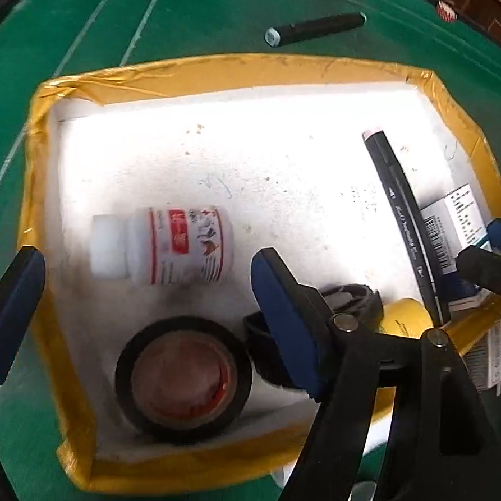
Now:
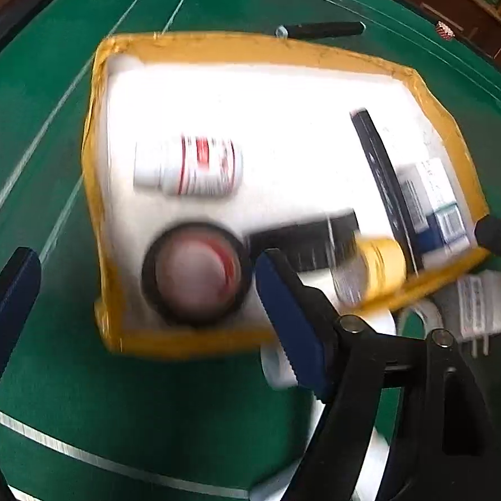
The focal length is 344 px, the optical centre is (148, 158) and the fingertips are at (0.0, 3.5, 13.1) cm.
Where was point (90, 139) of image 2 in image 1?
[32, 227]
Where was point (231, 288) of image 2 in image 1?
[226, 396]
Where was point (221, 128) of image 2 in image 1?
[206, 180]
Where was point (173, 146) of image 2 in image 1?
[140, 224]
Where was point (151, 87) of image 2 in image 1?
[113, 134]
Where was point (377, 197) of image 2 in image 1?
[399, 242]
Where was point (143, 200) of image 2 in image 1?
[110, 290]
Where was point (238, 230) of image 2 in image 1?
[231, 316]
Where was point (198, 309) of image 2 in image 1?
[187, 425]
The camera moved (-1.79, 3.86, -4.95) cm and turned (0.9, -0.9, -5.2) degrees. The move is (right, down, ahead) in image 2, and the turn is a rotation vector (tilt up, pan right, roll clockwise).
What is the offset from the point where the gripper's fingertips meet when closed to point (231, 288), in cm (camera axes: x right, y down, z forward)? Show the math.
In image 1: (226, 396)
Lens distortion: too large to triangulate
Depth: about 17.0 cm
Right of the camera: about 4.4 cm
Down from the camera: about 6.9 cm
Offset = (right, down, depth) - fingertips = (4.4, 6.9, 17.0) - (0.0, 3.5, 13.1) = (4.4, 3.4, 3.9) cm
Between the fingers? no
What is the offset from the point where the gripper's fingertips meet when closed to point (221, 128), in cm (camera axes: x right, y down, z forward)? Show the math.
In image 1: (206, 180)
Lens distortion: small
Corrected for the turn = (206, 180) rotated by (-0.9, 0.9, 5.2) degrees = (209, 191)
Parallax in y = 191 - 128 = 63 px
Pixels from centre = 191 - 158 = 33 px
Depth = (focal length * move down - pixels from centre * move ahead) / parallax = (344 * 3.86 - 33 * (-4.95)) / 63 = (1327.84 - (-163.35)) / 63 = 1491.19 / 63 = 23.7 cm
Right of the camera: about 5.2 cm
Down from the camera: about -2.1 cm
Offset = (right, down, depth) - fingertips = (5.2, -2.1, 23.7) - (0.0, 3.5, 13.1) = (5.2, -5.6, 10.6) cm
Between the fingers? no
